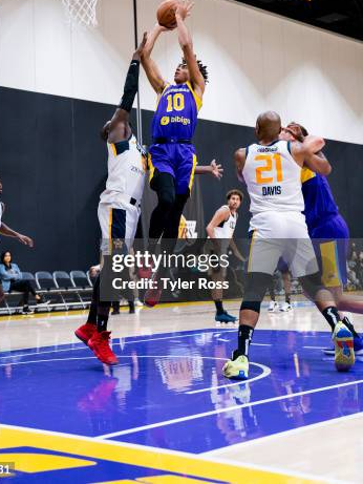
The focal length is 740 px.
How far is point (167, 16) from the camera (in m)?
6.76
